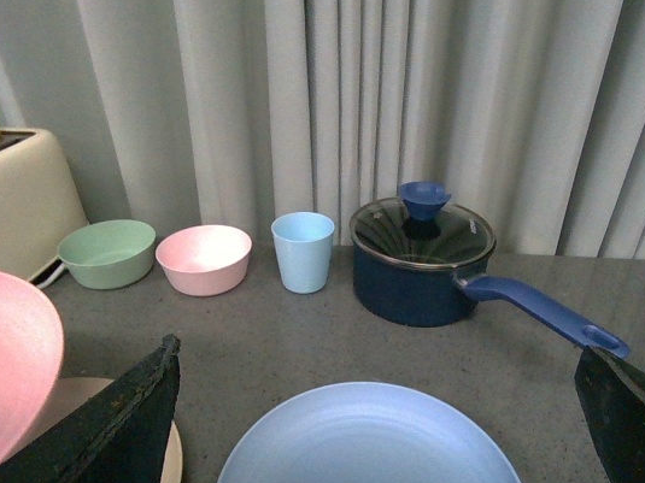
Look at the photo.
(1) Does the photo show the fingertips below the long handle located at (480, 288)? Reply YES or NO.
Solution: YES
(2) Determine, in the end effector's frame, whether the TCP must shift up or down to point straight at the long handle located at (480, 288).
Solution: down
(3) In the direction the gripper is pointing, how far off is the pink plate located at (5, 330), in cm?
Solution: 19.5 centimeters
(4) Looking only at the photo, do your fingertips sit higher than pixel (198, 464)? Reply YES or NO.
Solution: YES
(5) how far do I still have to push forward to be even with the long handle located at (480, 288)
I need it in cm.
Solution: 31.5 centimeters
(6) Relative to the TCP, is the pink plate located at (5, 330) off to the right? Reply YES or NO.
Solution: NO
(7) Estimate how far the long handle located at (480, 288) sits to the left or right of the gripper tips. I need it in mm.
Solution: 134 millimeters right
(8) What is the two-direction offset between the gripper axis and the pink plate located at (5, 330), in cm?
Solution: 24.9 centimeters left; 15.4 centimeters down
